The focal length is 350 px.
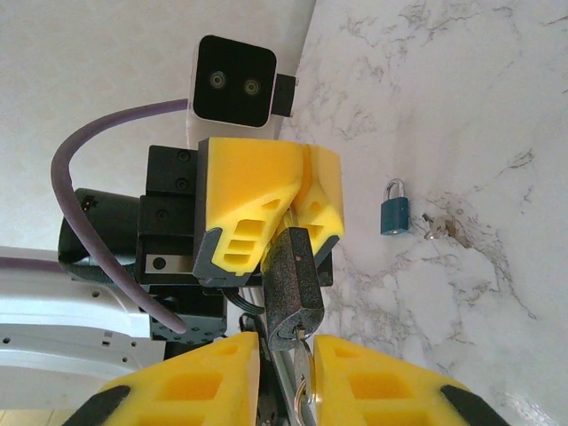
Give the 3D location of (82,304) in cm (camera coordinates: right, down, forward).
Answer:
(-15.5, 6.9, 26.8)

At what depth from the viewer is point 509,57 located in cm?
19.6

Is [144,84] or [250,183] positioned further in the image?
[144,84]

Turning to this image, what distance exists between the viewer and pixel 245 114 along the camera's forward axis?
0.608ft

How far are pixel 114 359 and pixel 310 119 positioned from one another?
378 mm

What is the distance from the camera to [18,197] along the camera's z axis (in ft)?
1.978

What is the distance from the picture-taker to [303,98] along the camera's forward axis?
52.7 centimetres

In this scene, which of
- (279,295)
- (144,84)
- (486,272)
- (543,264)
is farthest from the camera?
(144,84)

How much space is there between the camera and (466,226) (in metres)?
0.205

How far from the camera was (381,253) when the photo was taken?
27.8cm

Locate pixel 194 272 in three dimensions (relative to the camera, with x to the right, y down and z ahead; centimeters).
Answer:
(-3.6, 2.3, 14.3)

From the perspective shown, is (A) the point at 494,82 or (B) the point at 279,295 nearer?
(B) the point at 279,295

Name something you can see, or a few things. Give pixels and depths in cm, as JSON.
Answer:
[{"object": "silver key", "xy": [303, 376], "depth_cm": 9.4}, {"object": "dark grey padlock", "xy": [293, 283], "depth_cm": 9.9}, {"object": "blue padlock", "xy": [396, 213], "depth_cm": 25.4}]

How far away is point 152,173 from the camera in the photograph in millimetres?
167

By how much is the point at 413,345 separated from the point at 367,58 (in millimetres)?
278

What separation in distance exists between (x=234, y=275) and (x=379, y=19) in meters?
0.318

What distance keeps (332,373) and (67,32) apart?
66.2cm

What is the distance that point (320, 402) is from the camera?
0.249ft
